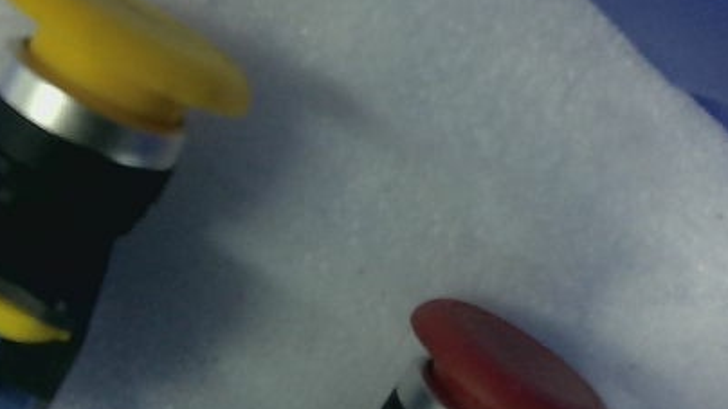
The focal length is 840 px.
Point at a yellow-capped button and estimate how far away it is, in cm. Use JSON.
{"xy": [101, 44], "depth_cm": 11.3}
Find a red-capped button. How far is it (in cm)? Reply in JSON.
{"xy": [494, 377], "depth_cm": 13.6}
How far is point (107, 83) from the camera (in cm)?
11.5
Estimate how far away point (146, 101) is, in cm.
11.8
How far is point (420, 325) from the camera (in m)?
0.15
